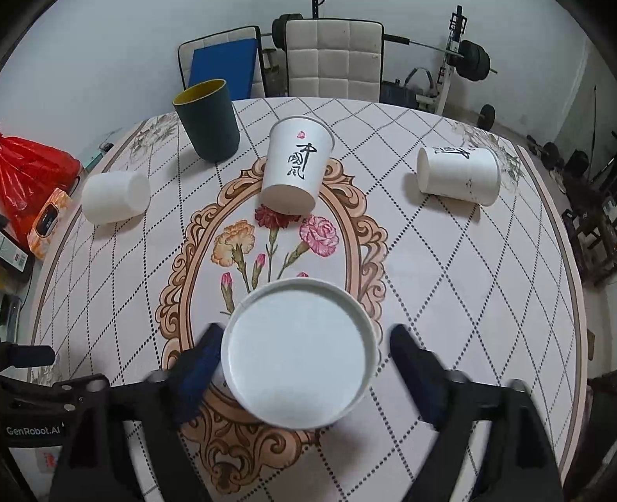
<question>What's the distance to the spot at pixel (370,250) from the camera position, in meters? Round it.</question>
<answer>approx. 0.22 meters</answer>
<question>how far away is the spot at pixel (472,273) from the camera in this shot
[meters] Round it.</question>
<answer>approx. 0.20 meters</answer>
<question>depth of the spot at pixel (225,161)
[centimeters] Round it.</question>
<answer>approx. 29 centimeters</answer>
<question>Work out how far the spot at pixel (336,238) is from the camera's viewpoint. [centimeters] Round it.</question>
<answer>approx. 22 centimeters</answer>
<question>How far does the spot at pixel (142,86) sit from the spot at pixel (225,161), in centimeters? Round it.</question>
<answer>approx. 78 centimeters</answer>
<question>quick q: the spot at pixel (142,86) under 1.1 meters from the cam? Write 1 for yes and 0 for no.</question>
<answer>1</answer>
